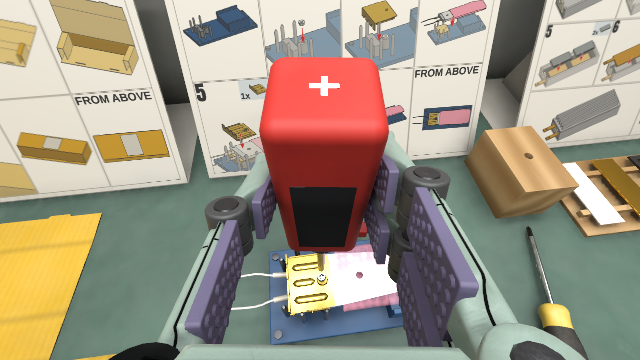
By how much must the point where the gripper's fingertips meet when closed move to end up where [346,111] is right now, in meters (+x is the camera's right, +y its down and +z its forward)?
(0.007, -0.024, -0.046)

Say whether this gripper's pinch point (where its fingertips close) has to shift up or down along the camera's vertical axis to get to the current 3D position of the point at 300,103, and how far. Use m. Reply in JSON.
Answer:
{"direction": "up", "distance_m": 0.027}

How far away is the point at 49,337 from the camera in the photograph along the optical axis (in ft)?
0.987

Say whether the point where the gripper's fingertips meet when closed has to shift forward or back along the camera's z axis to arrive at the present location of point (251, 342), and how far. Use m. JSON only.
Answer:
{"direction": "forward", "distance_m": 0.169}

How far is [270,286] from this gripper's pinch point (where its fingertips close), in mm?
239

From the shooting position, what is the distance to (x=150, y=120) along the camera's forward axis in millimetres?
372

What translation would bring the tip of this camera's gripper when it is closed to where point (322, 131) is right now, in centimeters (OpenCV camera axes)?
(-0.1, -1.7, -4.8)

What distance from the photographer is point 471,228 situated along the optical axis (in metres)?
0.376

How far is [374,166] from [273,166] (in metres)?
0.035

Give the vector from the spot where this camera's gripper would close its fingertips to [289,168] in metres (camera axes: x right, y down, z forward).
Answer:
(-0.012, -0.006, -0.035)

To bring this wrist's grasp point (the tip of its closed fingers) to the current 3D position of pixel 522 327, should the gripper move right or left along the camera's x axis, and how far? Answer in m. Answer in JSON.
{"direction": "right", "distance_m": 0.030}

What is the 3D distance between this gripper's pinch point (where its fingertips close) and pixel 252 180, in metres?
0.034

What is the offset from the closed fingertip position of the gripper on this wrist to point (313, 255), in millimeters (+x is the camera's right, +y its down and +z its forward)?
(-9, 84, 183)

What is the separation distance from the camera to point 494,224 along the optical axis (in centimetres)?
37.9

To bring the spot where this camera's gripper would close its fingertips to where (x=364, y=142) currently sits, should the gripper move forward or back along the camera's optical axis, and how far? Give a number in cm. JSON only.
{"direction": "back", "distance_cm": 4.6}

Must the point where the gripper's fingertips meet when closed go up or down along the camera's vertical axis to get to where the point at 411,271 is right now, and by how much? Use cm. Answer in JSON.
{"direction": "down", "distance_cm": 2.7}

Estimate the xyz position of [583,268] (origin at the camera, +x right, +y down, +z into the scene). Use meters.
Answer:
(0.332, 0.112, 0.344)

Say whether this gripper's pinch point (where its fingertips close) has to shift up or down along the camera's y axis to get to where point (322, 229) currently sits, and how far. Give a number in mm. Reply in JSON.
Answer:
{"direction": "down", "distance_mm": 23}

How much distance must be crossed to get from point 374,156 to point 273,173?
3.6 centimetres

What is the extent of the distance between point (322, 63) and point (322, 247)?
10.2 centimetres
